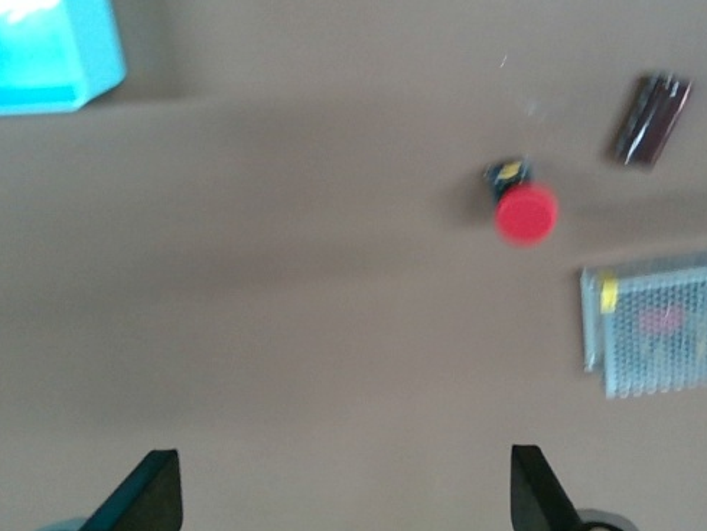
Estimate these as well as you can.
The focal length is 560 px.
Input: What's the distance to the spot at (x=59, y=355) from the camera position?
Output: It's roughly 0.512 metres from the lens.
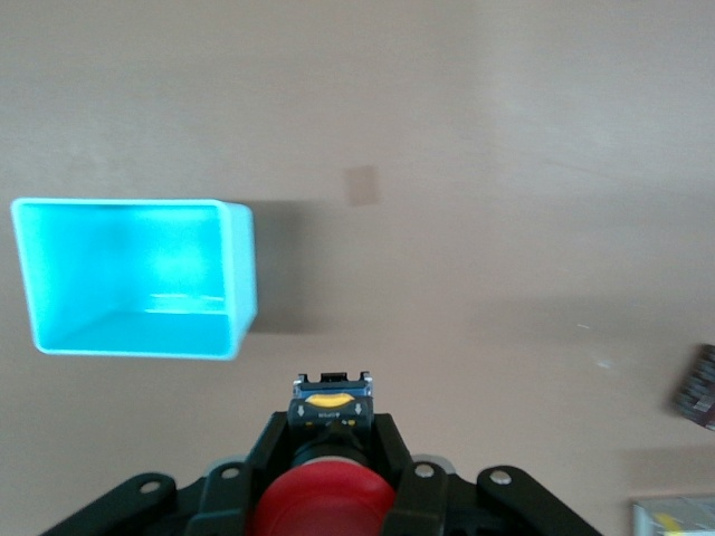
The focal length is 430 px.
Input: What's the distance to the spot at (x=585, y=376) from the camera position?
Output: It's roughly 0.356 metres from the lens.
